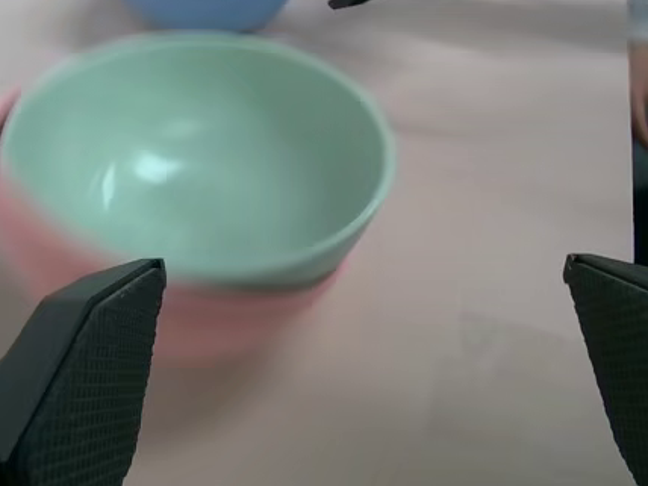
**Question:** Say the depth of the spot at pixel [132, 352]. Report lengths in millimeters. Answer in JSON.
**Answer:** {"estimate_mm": 85}

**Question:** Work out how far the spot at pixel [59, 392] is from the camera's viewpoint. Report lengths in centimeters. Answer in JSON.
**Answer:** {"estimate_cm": 6.4}

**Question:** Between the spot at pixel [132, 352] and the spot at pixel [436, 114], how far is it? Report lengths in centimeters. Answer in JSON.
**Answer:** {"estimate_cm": 27.5}

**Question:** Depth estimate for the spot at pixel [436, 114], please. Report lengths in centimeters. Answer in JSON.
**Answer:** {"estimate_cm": 33.1}

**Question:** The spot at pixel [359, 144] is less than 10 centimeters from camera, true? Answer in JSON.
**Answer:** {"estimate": false}

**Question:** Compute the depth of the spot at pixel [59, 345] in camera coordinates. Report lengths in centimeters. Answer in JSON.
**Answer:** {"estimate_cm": 6.8}

